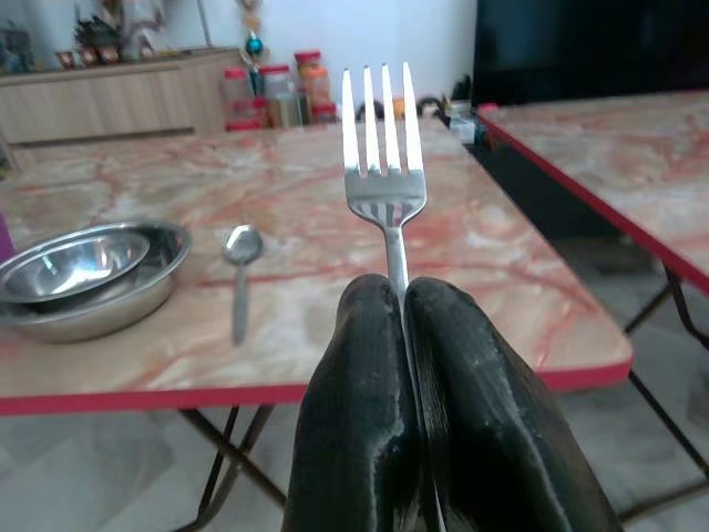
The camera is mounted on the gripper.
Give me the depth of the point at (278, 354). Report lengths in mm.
approx. 310 millimetres

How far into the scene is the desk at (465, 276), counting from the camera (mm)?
approx. 357 millimetres

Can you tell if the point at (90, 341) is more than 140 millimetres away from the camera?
yep

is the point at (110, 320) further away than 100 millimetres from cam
yep

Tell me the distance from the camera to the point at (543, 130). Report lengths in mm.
approx. 841 millimetres

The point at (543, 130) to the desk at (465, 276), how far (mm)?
approx. 609 millimetres

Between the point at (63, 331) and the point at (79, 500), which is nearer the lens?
the point at (63, 331)

